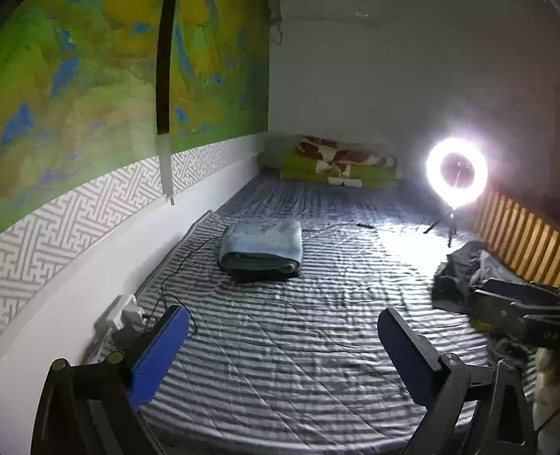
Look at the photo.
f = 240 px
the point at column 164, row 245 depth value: 78.3 cm.
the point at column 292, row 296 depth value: 63.3 cm.
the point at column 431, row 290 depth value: 61.5 cm.
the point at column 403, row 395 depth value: 33.9 cm.
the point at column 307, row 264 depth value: 76.7 cm.
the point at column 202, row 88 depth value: 80.4 cm.
